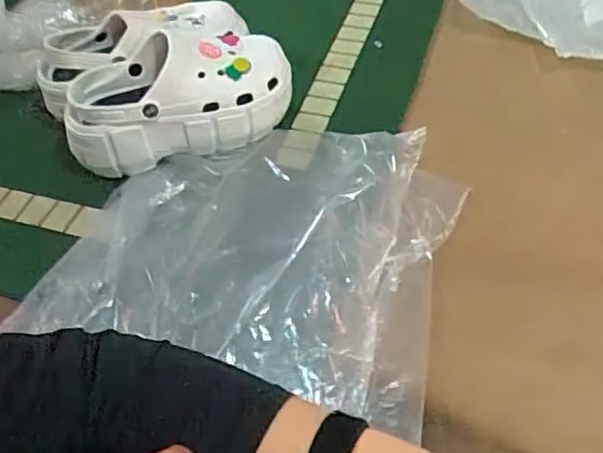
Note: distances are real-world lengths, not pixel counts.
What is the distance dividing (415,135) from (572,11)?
1.145ft

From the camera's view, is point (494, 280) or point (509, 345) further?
point (494, 280)

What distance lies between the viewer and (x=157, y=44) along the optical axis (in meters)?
0.64

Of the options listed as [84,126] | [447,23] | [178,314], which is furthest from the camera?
[447,23]

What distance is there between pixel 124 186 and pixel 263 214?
15.5cm

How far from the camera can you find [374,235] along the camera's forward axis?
0.58 m

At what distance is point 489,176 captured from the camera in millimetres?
654

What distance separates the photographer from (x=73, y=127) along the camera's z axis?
0.62 meters

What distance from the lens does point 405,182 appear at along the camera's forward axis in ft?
1.97

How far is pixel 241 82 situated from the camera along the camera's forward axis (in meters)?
0.65

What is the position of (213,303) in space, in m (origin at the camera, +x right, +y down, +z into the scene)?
(-0.078, 0.068, 0.558)

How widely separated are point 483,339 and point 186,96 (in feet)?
1.17

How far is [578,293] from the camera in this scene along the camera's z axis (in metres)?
0.56

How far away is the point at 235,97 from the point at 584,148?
373mm

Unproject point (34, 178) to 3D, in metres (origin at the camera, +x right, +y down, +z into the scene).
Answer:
(-0.340, -0.060, 0.789)

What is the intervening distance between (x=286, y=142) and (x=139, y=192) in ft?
0.54

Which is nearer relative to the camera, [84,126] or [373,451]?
[373,451]

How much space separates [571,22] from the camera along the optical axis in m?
0.81

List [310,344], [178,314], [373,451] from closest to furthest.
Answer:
[373,451], [310,344], [178,314]

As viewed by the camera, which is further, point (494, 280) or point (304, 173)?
point (304, 173)

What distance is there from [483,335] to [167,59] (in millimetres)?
396

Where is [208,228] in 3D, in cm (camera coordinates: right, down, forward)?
(-8.8, 0.2, 59.3)

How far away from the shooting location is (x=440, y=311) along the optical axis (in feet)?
1.87
